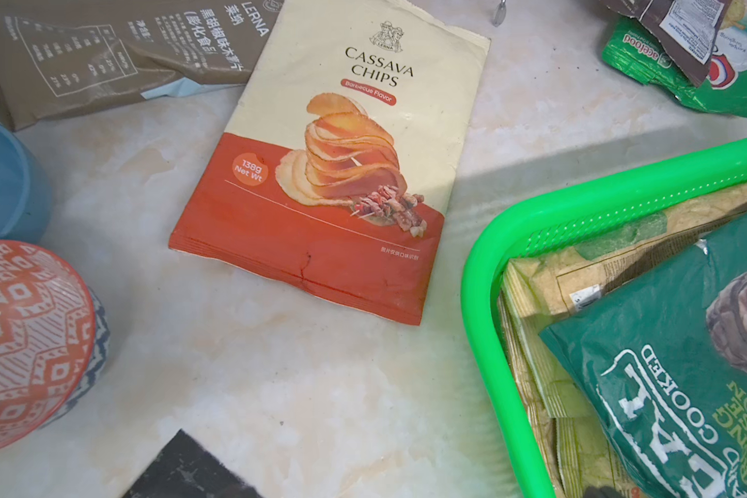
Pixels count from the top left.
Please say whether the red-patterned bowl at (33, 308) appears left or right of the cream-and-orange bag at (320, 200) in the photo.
Left
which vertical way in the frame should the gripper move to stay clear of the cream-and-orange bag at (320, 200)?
Down
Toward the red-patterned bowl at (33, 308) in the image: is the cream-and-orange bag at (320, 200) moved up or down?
Down
